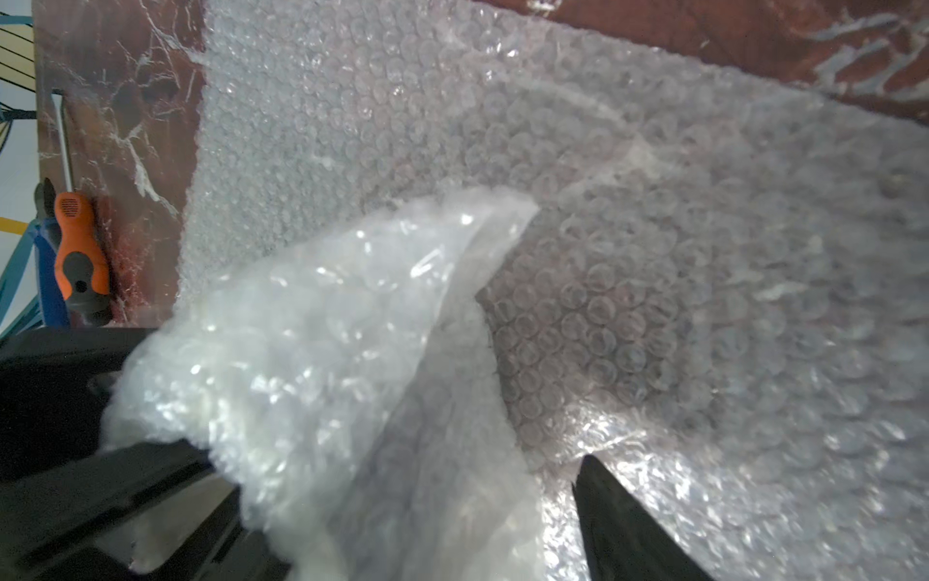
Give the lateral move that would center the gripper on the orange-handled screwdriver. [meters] left 0.325
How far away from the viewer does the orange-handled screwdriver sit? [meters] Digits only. 0.280
